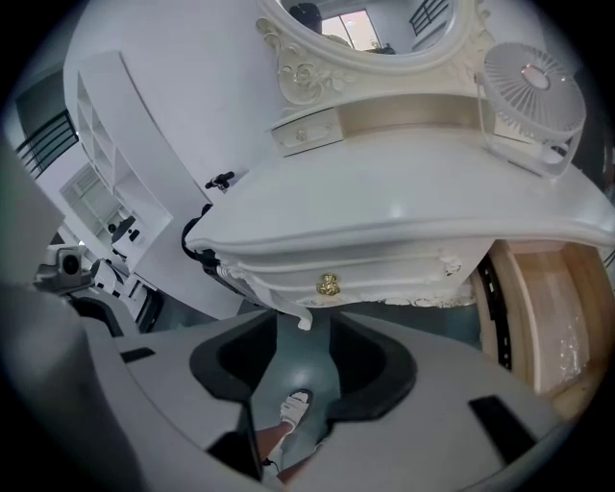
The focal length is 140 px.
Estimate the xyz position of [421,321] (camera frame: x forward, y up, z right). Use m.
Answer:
(0.561, -0.390, 0.578)

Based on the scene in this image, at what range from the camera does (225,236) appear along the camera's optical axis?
18.0cm

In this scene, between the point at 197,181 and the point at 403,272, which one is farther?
the point at 197,181

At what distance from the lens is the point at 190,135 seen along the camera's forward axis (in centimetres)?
49.0

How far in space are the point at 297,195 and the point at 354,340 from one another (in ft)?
0.54

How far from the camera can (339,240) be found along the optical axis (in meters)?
0.12

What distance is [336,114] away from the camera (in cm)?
25.5

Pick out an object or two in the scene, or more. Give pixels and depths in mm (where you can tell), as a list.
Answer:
- drawer (538, 308)
- gold knob (329, 283): 187 mm

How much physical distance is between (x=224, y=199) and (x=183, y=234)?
1.434 ft

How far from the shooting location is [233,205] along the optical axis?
0.855 ft

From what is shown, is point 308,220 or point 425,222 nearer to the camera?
point 425,222

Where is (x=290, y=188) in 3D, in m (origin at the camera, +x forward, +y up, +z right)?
(0.207, 0.081, -0.022)

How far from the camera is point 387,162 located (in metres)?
0.17

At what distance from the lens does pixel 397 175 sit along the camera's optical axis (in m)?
0.14

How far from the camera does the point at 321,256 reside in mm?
157

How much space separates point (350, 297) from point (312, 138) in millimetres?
351

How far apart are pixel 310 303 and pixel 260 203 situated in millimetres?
212

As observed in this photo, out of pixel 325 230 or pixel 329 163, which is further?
pixel 329 163
